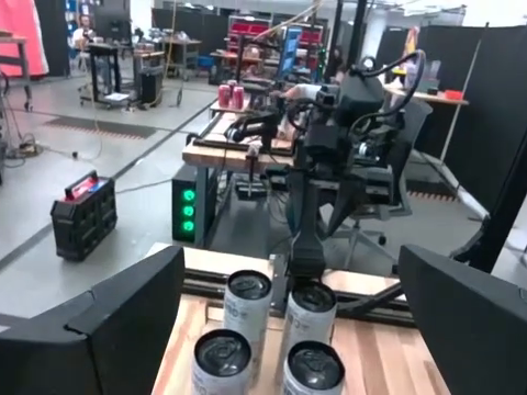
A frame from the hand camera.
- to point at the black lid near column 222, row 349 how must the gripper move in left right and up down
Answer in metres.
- 0.049 meters to the left and 0.191 meters down
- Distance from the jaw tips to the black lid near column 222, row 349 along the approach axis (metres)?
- 0.170 meters
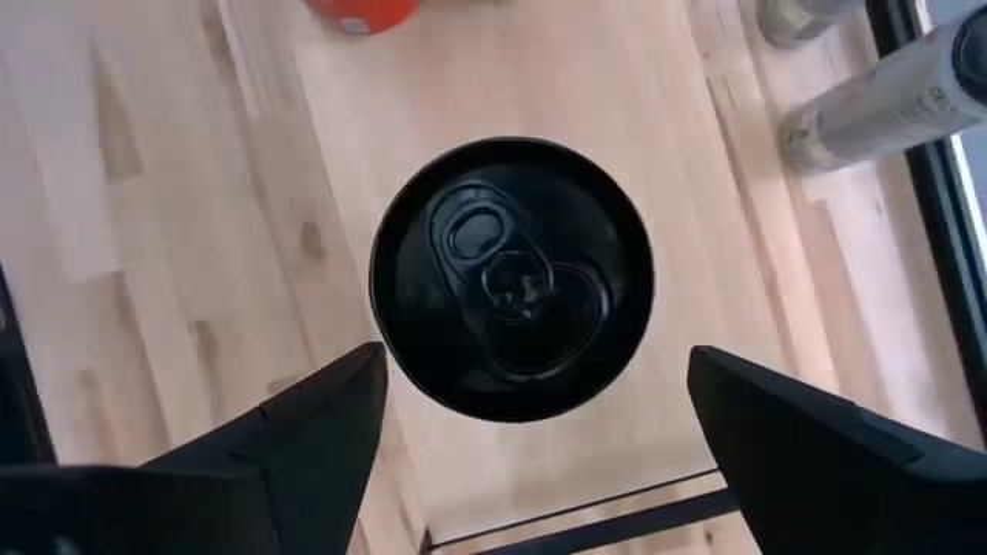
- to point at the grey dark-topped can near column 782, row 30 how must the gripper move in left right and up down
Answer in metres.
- 0.200 meters to the right and 0.101 meters up
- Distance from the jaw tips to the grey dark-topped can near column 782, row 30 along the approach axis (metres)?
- 0.321 meters
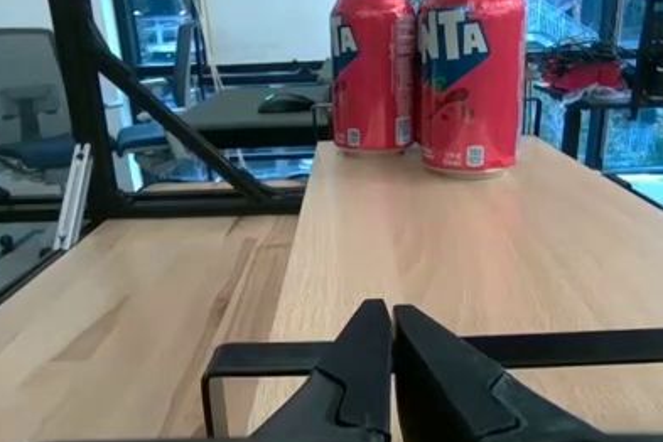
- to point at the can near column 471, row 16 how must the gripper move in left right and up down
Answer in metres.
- 0.061 meters to the right and 0.061 meters up
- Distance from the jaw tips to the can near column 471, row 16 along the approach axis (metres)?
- 0.249 meters
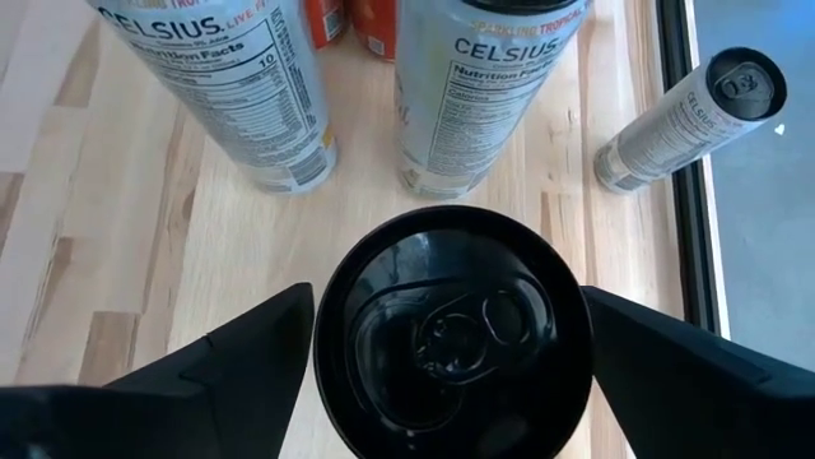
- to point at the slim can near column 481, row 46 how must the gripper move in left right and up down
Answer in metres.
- 0.007 meters to the right and 0.063 meters up
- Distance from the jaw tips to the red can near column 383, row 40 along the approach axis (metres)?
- 0.172 meters
